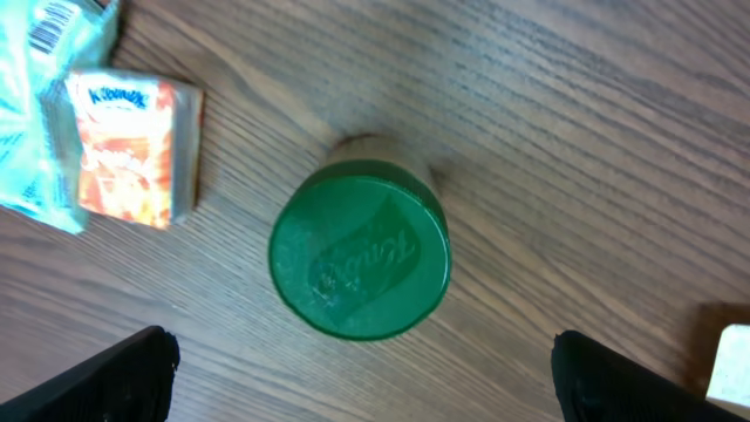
quick one: x, y, z of the barcode from the camera in cm? axes x right, y up, z forward. -> [-14.4, 8.2, 17.0]
how far away is the packet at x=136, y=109 from the gripper's fingertips in x, y and z? use cm and camera axes x right, y up, z forward, measuring from the fingertips. -> [-11.0, 8.1, 8.2]
